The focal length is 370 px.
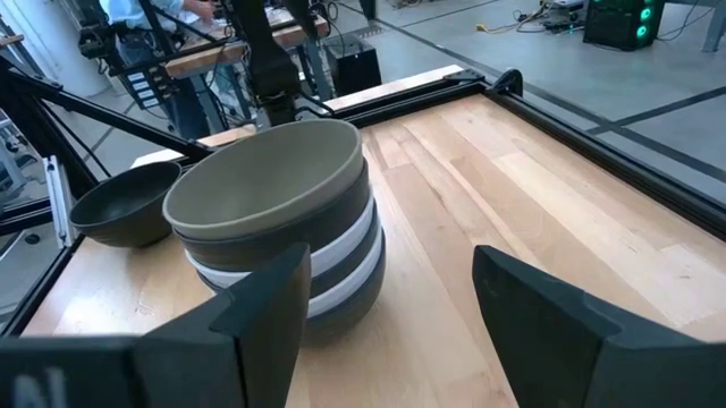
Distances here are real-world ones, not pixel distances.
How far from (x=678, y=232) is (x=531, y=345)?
14.60 inches

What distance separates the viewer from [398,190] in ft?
1.611

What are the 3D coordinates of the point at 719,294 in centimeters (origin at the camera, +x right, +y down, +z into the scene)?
(28.0, 7.3, 28.3)

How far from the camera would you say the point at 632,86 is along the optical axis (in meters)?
2.218

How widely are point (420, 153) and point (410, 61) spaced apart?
313.6cm

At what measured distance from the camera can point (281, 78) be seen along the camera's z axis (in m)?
0.588

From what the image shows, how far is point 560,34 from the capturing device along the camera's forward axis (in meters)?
3.195

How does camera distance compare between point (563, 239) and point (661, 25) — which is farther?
point (661, 25)

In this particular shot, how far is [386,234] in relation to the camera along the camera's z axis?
0.427 metres

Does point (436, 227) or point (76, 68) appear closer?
point (436, 227)

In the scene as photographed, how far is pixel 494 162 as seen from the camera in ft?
1.626

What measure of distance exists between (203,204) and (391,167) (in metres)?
0.302

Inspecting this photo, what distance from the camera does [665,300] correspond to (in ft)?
0.948

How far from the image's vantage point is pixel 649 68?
235.4cm

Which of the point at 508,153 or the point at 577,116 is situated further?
the point at 577,116

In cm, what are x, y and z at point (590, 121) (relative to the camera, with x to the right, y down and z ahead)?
(126.3, -43.9, 200.6)

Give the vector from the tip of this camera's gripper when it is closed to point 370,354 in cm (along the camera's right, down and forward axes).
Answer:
(-0.4, 11.1, 19.9)

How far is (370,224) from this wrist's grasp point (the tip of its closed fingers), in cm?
16.0

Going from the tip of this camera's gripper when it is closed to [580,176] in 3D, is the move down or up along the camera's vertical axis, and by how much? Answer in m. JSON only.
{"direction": "up", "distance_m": 0.048}

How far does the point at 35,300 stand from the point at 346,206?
473 millimetres

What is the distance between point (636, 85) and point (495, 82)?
2203mm

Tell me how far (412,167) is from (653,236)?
291 mm

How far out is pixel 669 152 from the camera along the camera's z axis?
5.433 ft

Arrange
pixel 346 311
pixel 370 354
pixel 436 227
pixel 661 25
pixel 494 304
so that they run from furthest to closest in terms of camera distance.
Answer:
1. pixel 661 25
2. pixel 436 227
3. pixel 370 354
4. pixel 346 311
5. pixel 494 304

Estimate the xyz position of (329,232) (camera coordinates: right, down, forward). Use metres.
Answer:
(-0.021, 0.021, 0.237)

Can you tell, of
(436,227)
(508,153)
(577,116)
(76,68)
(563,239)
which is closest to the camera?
(563,239)

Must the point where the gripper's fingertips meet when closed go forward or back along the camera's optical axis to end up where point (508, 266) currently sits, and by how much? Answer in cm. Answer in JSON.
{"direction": "back", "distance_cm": 2.3}
